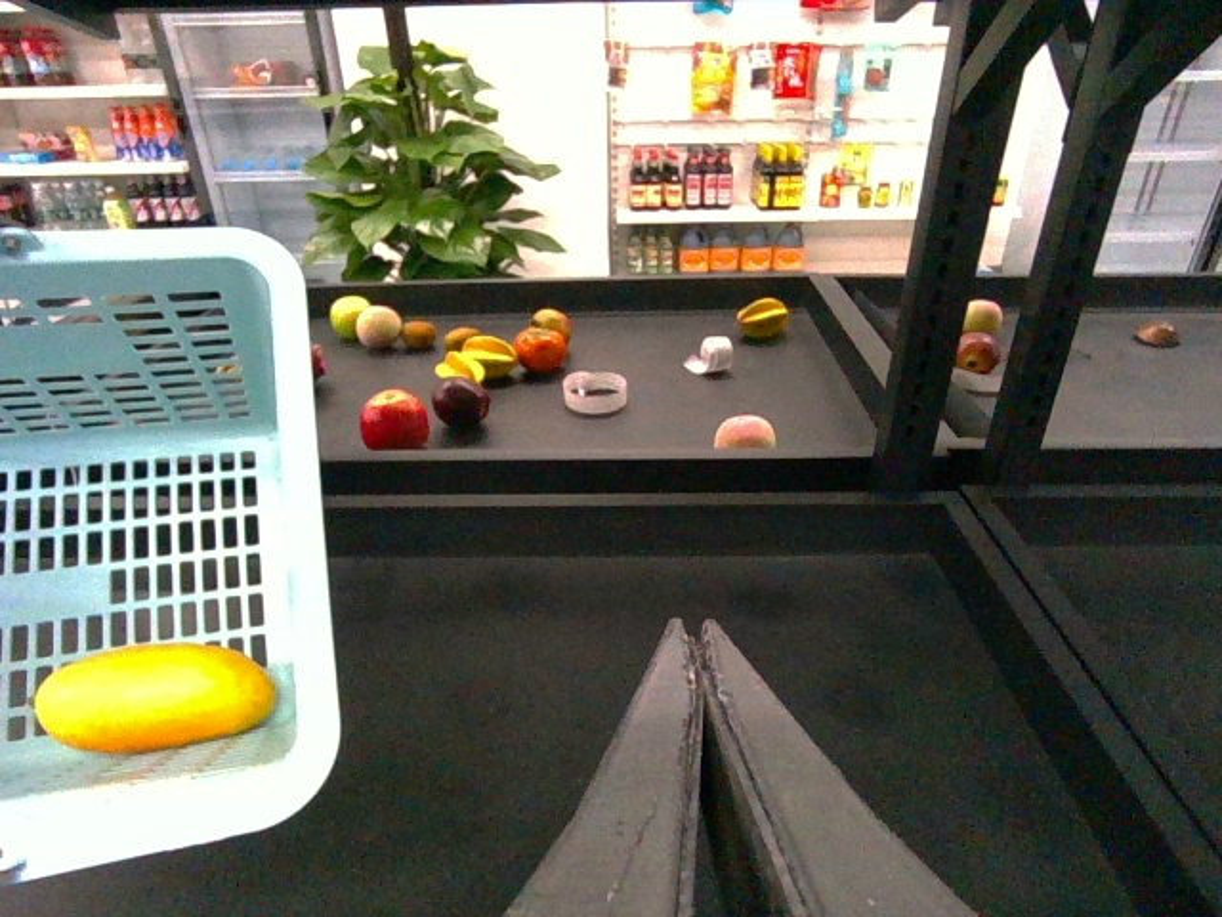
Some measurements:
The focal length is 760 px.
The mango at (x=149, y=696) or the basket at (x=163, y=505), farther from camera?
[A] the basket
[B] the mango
A
